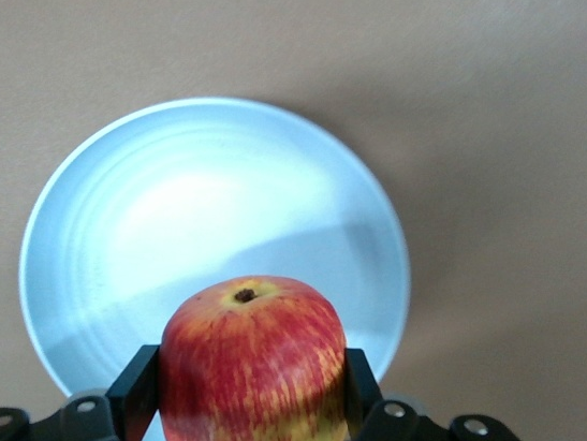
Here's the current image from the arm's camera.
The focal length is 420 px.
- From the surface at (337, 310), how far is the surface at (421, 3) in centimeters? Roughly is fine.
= 17
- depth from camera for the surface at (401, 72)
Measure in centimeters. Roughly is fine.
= 22
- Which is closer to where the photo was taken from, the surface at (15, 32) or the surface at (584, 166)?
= surface at (15, 32)
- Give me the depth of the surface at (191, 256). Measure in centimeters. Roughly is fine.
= 23
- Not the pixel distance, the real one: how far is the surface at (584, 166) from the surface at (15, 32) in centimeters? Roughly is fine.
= 31
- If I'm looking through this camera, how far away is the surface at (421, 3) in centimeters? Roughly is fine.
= 21
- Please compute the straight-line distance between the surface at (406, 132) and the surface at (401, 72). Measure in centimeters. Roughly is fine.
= 3
